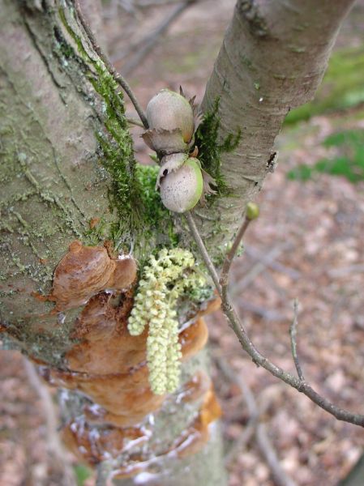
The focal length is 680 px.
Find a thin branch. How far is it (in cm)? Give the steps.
Location: (293, 340)
Endpoints: (294, 299), (301, 381)
Span in pixels = √((301 - 294)² + (381 - 299)²) = 82 px
Real span ≈ 2.9 cm
Distance from the camera = focal length · real span / span in pixels = 680 · 2.9 / 82 = 24.0 cm
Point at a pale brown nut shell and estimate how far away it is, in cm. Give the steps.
Location: (171, 113)
Endpoints: (152, 99), (194, 130)
Span in pixels = √((194 - 152)² + (130 - 99)²) = 52 px
Real span ≈ 1.6 cm
Distance from the camera = focal length · real span / span in pixels = 680 · 1.6 / 52 = 20.9 cm
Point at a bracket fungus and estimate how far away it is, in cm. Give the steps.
Location: (89, 274)
Endpoints: (53, 287), (134, 260)
Span in pixels = √((134 - 53)² + (287 - 260)²) = 85 px
Real span ≈ 2.6 cm
Distance from the camera = focal length · real span / span in pixels = 680 · 2.6 / 85 = 20.8 cm
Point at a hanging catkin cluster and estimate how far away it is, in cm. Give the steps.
Location: (164, 314)
Endpoints: (156, 394), (170, 249)
Span in pixels = √((170 - 156)² + (394 - 249)²) = 146 px
Real span ≈ 4.7 cm
Distance from the camera = focal length · real span / span in pixels = 680 · 4.7 / 146 = 21.9 cm
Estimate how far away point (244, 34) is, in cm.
17.8
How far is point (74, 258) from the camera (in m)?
0.198
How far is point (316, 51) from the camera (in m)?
0.176
